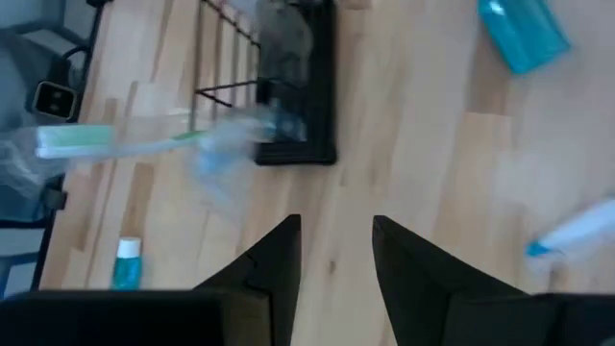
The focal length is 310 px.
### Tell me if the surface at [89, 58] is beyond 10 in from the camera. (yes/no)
yes

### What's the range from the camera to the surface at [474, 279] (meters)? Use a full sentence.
The depth of the surface at [474, 279] is 0.062 m.

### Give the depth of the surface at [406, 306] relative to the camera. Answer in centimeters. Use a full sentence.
The surface at [406, 306] has a depth from the camera of 7.6 cm.

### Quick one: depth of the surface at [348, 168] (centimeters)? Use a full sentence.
Along the camera's viewing axis, the surface at [348, 168] is 27.6 cm out.

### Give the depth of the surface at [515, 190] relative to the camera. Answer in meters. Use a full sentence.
The distance between the lens and the surface at [515, 190] is 0.223 m.

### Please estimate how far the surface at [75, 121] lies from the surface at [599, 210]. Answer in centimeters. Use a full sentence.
The segment joining the surface at [75, 121] and the surface at [599, 210] has a length of 58.9 cm.

